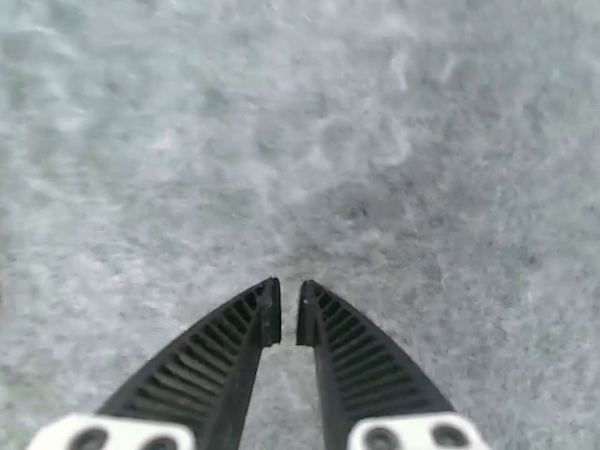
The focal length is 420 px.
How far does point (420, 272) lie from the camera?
0.159 m

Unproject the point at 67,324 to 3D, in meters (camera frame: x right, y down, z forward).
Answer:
(-0.082, 0.038, 0.154)

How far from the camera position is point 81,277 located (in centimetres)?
15.3

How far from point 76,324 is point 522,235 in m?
0.167

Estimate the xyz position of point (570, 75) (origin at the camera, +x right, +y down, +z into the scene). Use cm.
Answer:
(10.1, -5.3, 15.7)

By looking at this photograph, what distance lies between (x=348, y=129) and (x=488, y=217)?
0.203ft

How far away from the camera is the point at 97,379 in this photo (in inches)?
6.11

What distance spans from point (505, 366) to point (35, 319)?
0.174 meters

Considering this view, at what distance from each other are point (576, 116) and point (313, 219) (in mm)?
105

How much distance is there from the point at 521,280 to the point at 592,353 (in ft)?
0.133

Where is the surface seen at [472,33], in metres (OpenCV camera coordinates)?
(0.064, -0.067, 0.154)

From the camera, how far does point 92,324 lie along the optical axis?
15.4cm

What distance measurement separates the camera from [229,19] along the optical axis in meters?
0.150

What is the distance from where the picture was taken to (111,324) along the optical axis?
0.155 meters

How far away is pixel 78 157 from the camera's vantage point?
0.495ft

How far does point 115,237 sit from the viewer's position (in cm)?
15.3

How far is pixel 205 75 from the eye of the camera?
5.95 inches

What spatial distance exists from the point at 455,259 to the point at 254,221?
7.6 centimetres
